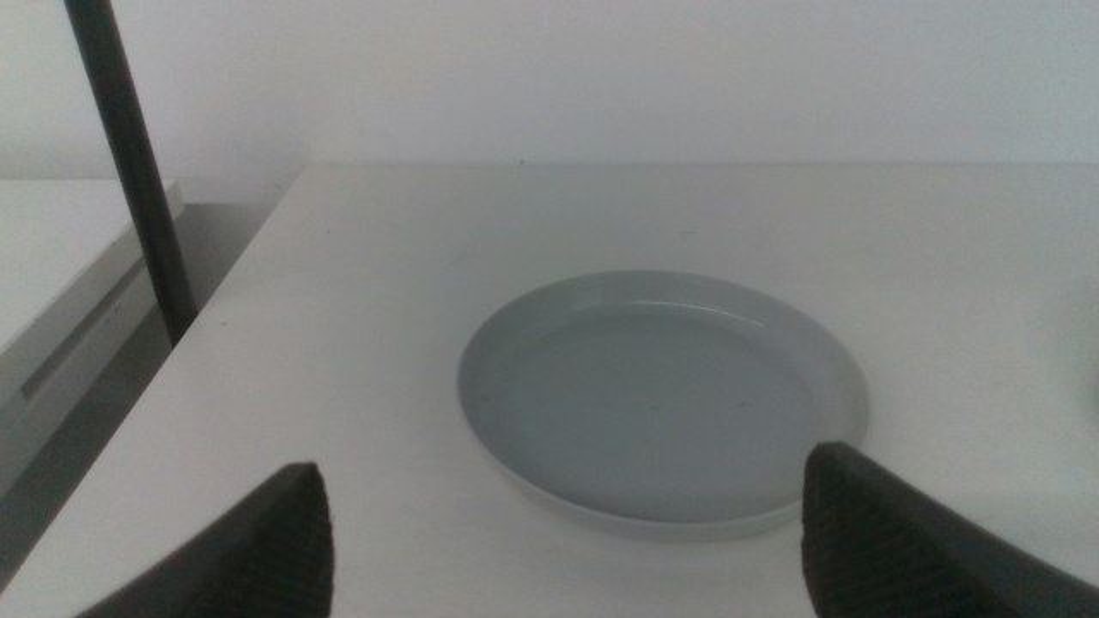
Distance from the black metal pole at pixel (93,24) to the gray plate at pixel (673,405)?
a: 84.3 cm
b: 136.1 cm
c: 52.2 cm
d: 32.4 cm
d: 32.4 cm
